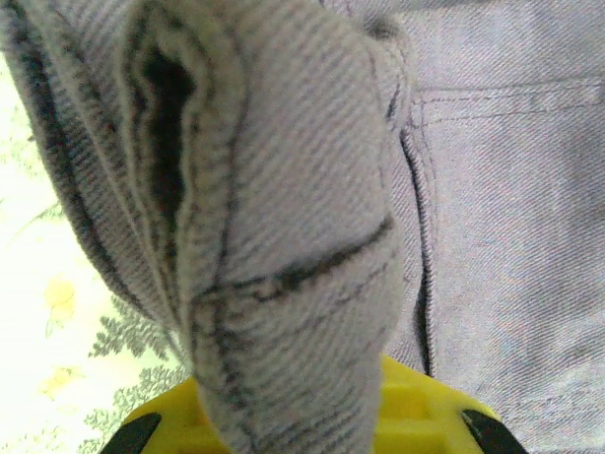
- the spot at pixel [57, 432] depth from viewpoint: 0.197 m
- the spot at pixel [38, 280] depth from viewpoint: 0.195 m
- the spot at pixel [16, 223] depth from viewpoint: 0.191 m
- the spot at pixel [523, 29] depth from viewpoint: 0.124 m
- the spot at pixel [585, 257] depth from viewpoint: 0.137 m
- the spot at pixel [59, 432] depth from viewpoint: 0.197 m
